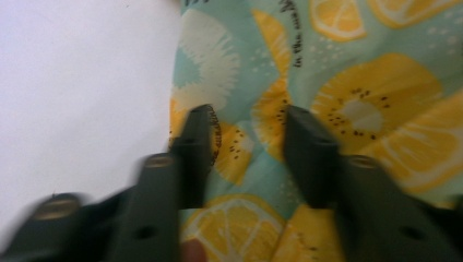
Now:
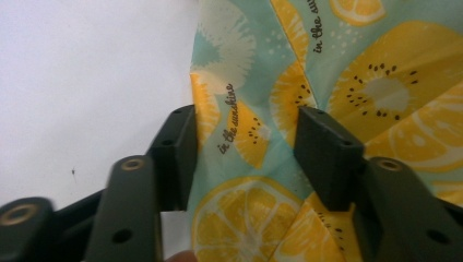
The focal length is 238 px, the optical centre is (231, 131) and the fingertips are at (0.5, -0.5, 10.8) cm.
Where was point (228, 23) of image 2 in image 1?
[211, 40]
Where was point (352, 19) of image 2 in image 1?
[333, 34]
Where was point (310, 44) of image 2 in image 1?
[291, 59]
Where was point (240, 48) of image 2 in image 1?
[223, 66]
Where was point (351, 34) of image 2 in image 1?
[332, 49]
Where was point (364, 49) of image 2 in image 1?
[343, 67]
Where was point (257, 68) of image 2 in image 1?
[240, 87]
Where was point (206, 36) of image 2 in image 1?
[188, 53]
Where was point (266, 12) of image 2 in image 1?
[252, 30]
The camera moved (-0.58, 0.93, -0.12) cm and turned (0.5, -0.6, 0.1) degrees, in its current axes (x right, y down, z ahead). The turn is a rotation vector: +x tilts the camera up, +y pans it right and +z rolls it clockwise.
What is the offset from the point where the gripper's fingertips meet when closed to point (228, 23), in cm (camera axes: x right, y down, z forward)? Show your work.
In image 1: (211, 40)
Lens distortion: small
With the camera's turn undone = (211, 40) rotated by (-0.5, 0.6, -0.1) degrees = (213, 42)
Shift in y = 42 − 23 = 19 px
Pixels from centre = 42 − 131 = -89 px
Depth = (focal length × move down − pixels from centre × move ahead) ÷ shift = (238 × 0.93 − (-89) × (-0.12)) ÷ 19 = (221.34 − 10.68) ÷ 19 = 210.66 ÷ 19 = 11.1 cm
Right of the camera = (x − centre x) × depth ÷ focal length = (228 − 231) × 11.1 ÷ 238 = -0.1 cm
Down from the camera = (y − centre y) × depth ÷ focal length = (23 − 131) × 11.1 ÷ 238 = -5.0 cm
From the fingertips = (right, down, depth) − fingertips = (-0.1, -5.0, 11.1) − (0.5, -0.5, 10.8) = (-0.6, -4.5, 0.3) cm
Would closing now pinch that exact spot? no
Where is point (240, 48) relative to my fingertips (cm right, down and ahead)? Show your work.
In image 1: (223, 66)
Lens distortion: small
With the camera's turn undone = (223, 66) rotated by (-0.5, 0.6, -0.1) degrees = (225, 68)
Shift in y = 68 − 48 = 20 px
Pixels from centre = 68 − 131 = -63 px
Depth = (focal length × move down − pixels from centre × move ahead) ÷ shift = (238 × 0.93 − (-63) × (-0.12)) ÷ 20 = (221.34 − 7.56) ÷ 20 = 213.78 ÷ 20 = 10.7 cm
Right of the camera = (x − centre x) × depth ÷ focal length = (240 − 231) × 10.7 ÷ 238 = 0.4 cm
Down from the camera = (y − centre y) × depth ÷ focal length = (48 − 131) × 10.7 ÷ 238 = -3.7 cm
From the fingertips = (right, down, depth) − fingertips = (0.4, -3.7, 10.7) − (0.5, -0.5, 10.8) = (-0.1, -3.2, -0.1) cm
Would closing now pinch that exact spot? no
